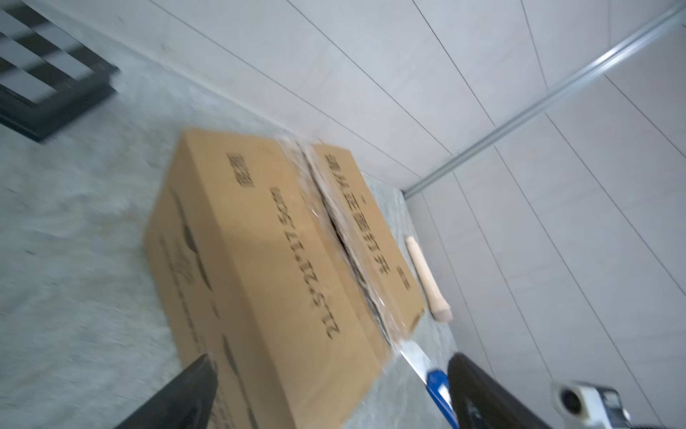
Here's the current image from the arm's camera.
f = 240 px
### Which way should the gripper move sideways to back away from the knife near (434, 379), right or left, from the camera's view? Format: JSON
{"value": "left"}

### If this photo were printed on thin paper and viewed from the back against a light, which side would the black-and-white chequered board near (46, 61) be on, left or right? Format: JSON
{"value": "right"}

